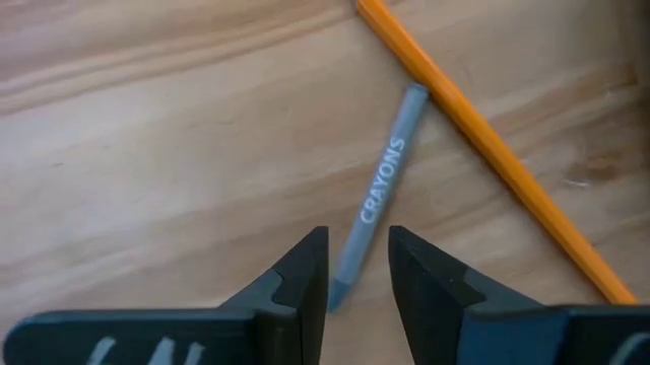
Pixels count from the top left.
How far does the grey crayon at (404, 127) sit from the gripper fingertips, in centimetres?

4.3

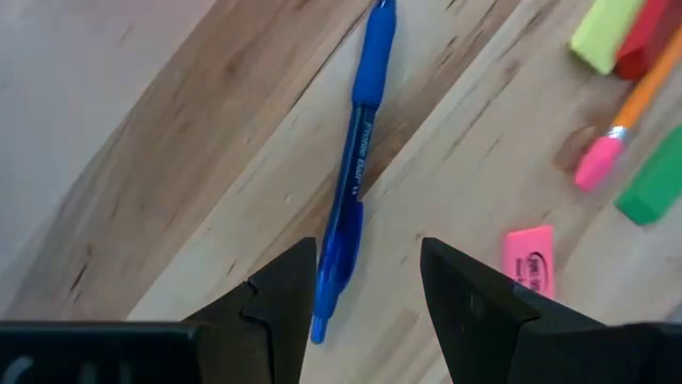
How far does the blue pen sit from the gripper fingertips, in centimetres?

3.1

